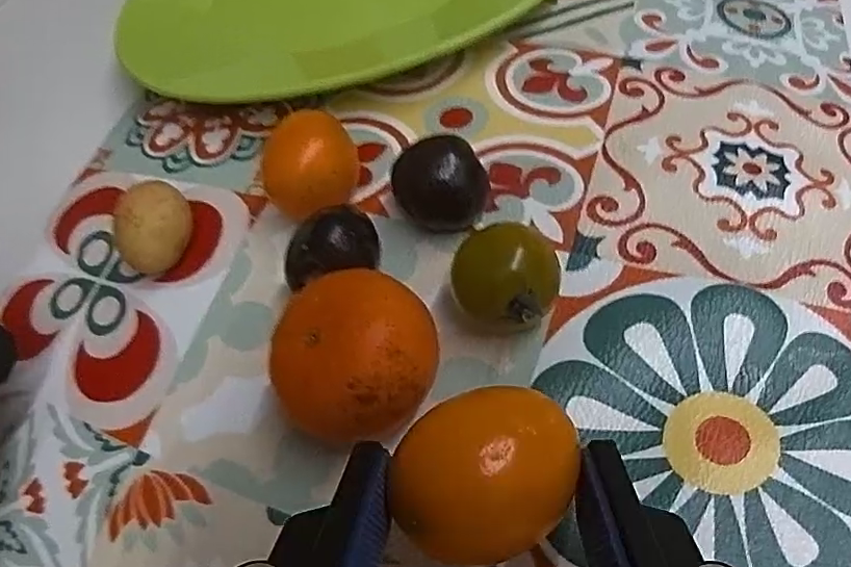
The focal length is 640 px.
Query: If someone at the camera is told to take the leftmost of the two, which do they pick, the tan round fruit located at (x=153, y=213) or the orange located at (x=483, y=477)?
Result: the tan round fruit
Query: A horizontal line sweeps up the photo from the bottom edge. Which of the tan round fruit located at (x=153, y=213) or the orange located at (x=483, y=477) does it touch first?
Result: the orange
Query: Suppose a robot labels objects in order along a horizontal pass, and the tan round fruit located at (x=153, y=213) gets an earlier label than the orange located at (x=483, y=477). Did it start at the left or right?
Result: left
